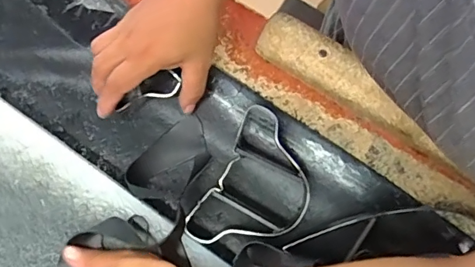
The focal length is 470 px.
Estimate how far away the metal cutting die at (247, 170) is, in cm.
42.9
